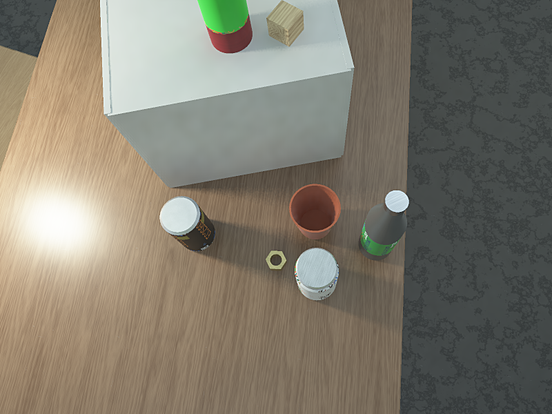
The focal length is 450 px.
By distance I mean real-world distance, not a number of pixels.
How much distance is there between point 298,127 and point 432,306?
1.076 m

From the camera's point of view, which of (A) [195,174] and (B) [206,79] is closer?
(B) [206,79]

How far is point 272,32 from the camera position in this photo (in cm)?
61.9

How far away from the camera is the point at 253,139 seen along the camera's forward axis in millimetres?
741

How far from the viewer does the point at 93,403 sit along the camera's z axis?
0.759 meters

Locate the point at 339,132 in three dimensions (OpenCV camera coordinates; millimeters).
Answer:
(107, -126, 766)

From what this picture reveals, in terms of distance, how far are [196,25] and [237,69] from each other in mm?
99

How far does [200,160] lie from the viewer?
0.782 m

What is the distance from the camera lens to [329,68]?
0.606 meters

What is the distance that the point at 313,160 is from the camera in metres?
0.856

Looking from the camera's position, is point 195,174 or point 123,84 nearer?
point 123,84

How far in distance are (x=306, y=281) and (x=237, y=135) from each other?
25.4 cm

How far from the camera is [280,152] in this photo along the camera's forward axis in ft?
2.626

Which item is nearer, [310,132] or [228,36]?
[228,36]

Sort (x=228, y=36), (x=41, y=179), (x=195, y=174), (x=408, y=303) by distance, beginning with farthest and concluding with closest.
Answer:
(x=408, y=303) > (x=41, y=179) > (x=195, y=174) > (x=228, y=36)

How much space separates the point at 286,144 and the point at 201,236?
21.3 centimetres

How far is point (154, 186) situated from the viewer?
87.6 cm

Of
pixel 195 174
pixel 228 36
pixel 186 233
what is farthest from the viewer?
pixel 195 174

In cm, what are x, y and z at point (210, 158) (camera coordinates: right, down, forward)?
(-11.3, -8.4, 78.1)

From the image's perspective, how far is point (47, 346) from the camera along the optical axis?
0.796 meters

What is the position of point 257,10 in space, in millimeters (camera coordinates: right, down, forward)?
(-26, -282, 648)

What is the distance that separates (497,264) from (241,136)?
123.3cm

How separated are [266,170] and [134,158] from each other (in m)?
0.268
